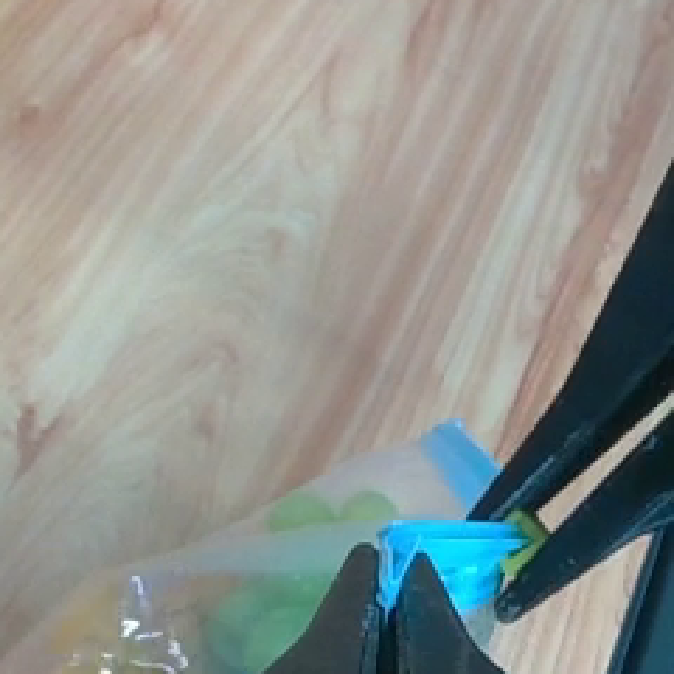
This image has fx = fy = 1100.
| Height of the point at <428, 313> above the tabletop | 0.0cm |
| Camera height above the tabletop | 32.1cm |
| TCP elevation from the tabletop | 18.4cm |
